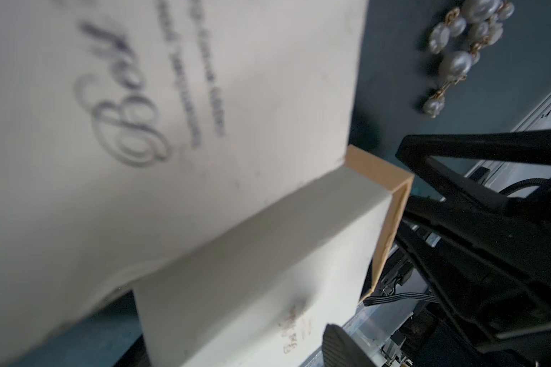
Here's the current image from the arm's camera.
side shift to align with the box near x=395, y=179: Right by 56 millimetres
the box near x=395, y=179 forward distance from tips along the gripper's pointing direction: 23 millimetres
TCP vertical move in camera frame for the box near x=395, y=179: Up
